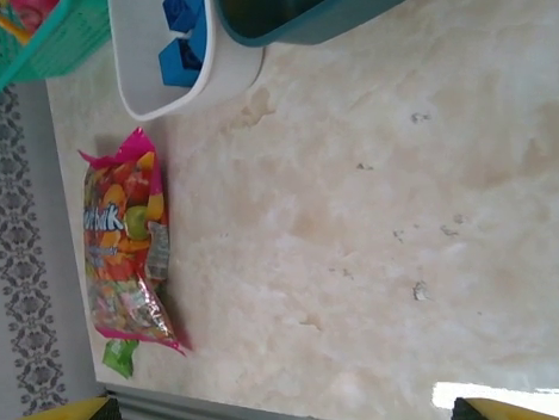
**Please tell me the depth of the spot at x=150, y=84 as seen from the camera. Round it. Tell me briefly.**
48 cm or so.

**which is deeper the spot at x=439, y=162 or the spot at x=79, y=417
Answer in a sentence.**
The spot at x=439, y=162 is the farther one.

**Need depth of the spot at x=140, y=261 from the camera. Round it. Tell me briefly.**
52 cm or so.

**The spot at x=140, y=261 from the spot at x=79, y=408, distance? Round it. Tell me briefly.**
Approximately 45 cm.

**Distance of the spot at x=79, y=408 from the lens? Round it. Answer in a sentence.**
It's 8 cm away.

**At what distance from the camera does the spot at x=443, y=54 appear? Round it. Answer in a sentence.**
I'd say 29 cm.

**How far from the camera would you say the spot at x=527, y=179 is? Round it. Tell me briefly.**
Close to 26 cm.

**How far is the spot at x=439, y=162 located from the spot at x=150, y=84? Round it. Tell me briefly.**
Around 31 cm.

